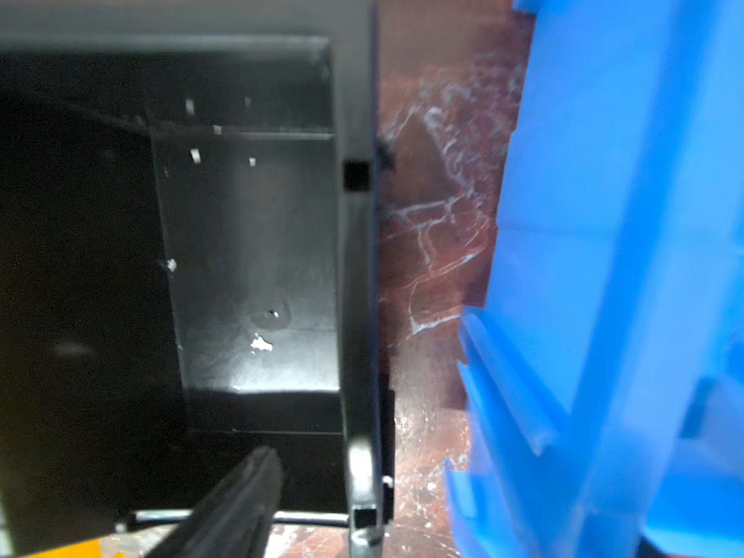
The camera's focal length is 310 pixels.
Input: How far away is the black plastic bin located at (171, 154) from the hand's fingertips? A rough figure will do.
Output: Approximately 16 cm.
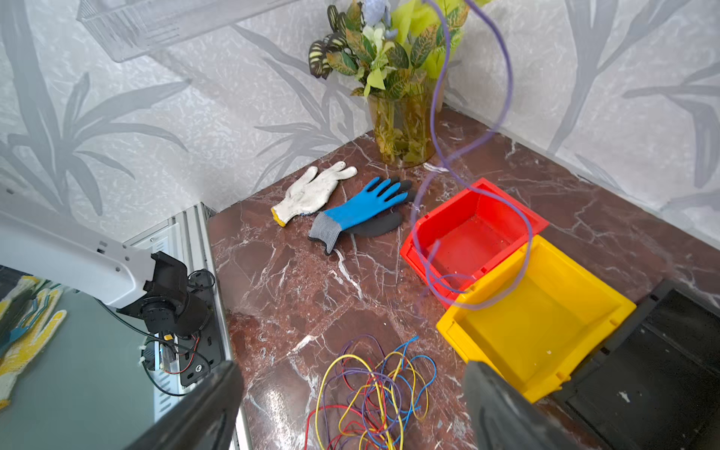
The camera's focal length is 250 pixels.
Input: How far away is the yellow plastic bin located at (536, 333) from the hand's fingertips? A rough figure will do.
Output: Approximately 38 cm.
